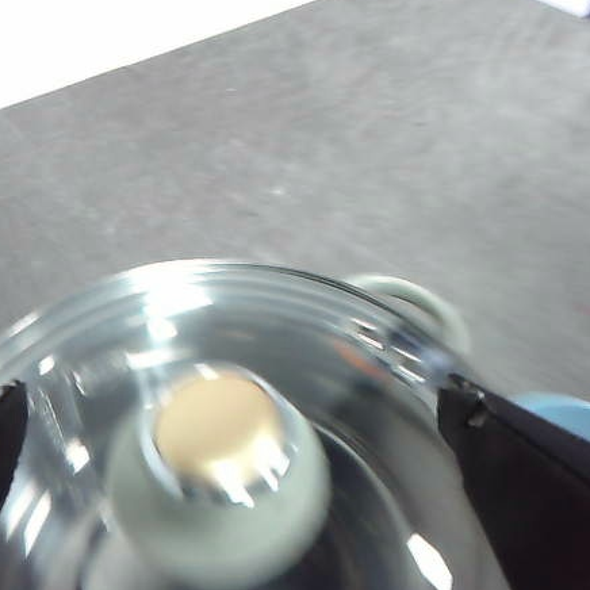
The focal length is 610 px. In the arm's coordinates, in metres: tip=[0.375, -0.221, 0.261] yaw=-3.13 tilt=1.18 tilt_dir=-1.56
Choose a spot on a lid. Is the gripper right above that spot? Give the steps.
Lid: pixel (233, 437)
Going straight down, the gripper lands at: (237, 551)
Gap right in the picture: about -0.001 m
Gap up in the picture: about 0.023 m
Picture right, in the arm's axes = (cos(yaw), sin(yaw)) = (cos(-3.13), sin(-3.13)) = (-1.000, -0.012)
Picture up, in the arm's axes = (-sin(yaw), cos(yaw)) = (0.012, -1.000)
Move = gap right * picture right + gap up * picture up = -0.001 * (-1.000, -0.012) + 0.023 * (0.012, -1.000) = (0.001, -0.023) m
New position = tip + move = (0.375, -0.221) + (0.001, -0.023) = (0.376, -0.244) m
Length of the move = sqrt(0.001^2 + (-0.023)^2) = 0.023 m
Lined up (within 0.02 m)? 0.023 >= 0.02, so no
